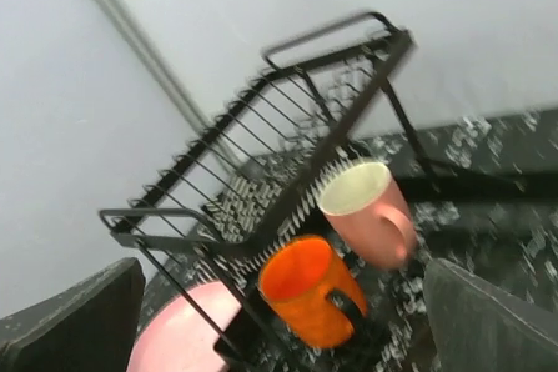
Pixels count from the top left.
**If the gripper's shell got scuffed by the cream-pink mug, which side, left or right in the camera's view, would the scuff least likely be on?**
left

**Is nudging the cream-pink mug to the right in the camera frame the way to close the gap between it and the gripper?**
no

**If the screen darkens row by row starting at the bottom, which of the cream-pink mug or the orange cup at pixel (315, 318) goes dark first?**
the orange cup

